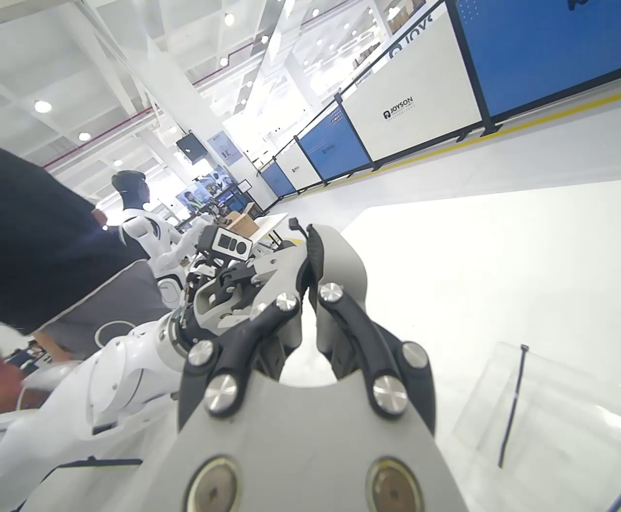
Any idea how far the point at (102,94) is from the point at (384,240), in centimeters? 690.7 centimeters
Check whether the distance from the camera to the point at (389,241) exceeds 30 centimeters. yes
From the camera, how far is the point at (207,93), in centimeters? 518.9 centimeters
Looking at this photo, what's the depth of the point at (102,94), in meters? 4.518 meters
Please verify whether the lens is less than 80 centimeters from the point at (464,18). no
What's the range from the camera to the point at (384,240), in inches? 20.1 inches
